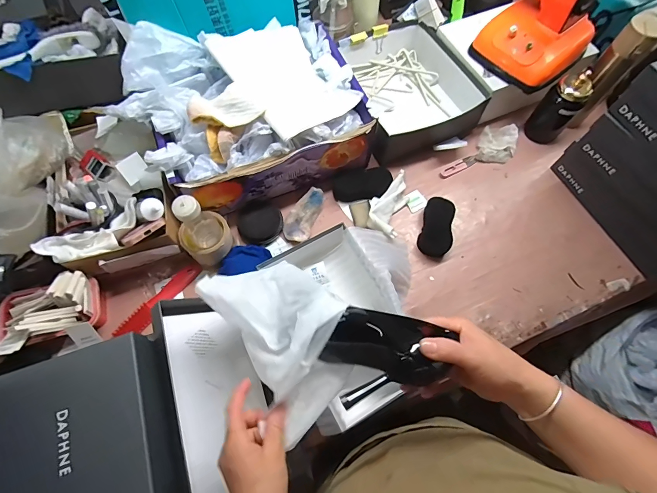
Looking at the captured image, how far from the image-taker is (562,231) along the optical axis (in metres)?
0.720

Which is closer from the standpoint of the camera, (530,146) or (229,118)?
(229,118)

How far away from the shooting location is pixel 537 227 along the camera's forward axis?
2.348 feet

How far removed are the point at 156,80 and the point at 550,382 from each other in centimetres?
77.1

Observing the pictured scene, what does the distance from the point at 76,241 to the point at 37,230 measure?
0.066 metres

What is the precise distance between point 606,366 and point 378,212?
582 mm

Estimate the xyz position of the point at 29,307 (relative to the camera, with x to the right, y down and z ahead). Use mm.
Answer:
(-515, 105, 593)

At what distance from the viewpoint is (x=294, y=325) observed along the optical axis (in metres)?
0.395

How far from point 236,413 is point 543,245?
662 millimetres

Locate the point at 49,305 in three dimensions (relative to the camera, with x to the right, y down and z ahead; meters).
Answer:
(-0.494, 0.104, 0.609)

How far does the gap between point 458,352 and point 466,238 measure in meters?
0.436

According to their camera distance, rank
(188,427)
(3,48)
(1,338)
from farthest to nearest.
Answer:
(3,48) > (1,338) > (188,427)

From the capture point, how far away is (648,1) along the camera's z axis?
770 mm

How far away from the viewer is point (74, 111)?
0.697 m

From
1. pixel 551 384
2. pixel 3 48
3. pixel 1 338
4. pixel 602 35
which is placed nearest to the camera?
pixel 551 384

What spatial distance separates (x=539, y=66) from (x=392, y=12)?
17.82 inches

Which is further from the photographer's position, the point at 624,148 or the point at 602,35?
the point at 602,35

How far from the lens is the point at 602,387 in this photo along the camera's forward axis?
73.7cm

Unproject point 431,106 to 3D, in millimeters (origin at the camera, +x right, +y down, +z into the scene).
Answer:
(255, -345, 850)

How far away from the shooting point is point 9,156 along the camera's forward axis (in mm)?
578

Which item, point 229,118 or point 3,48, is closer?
point 229,118

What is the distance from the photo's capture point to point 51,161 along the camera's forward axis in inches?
25.09

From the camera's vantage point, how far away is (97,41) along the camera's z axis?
2.157ft
